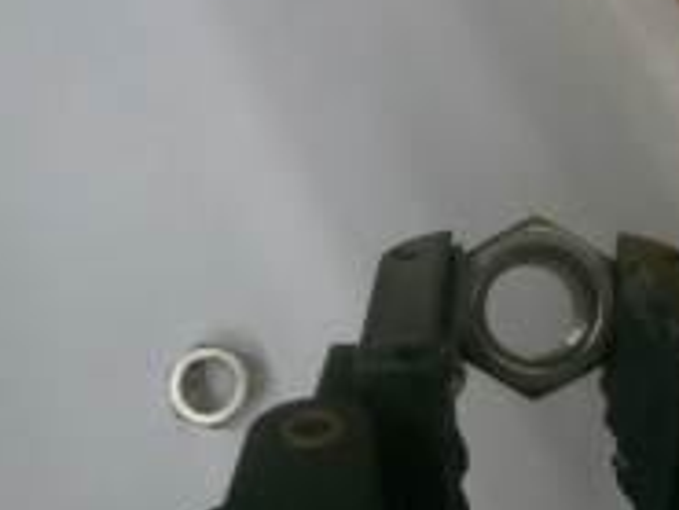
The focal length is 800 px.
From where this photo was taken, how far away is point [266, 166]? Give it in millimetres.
240 millimetres
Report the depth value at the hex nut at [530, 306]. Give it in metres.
0.220 metres
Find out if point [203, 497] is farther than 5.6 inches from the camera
yep
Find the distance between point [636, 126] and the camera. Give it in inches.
9.0 inches
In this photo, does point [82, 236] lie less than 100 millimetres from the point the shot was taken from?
nope
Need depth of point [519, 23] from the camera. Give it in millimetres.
241 millimetres
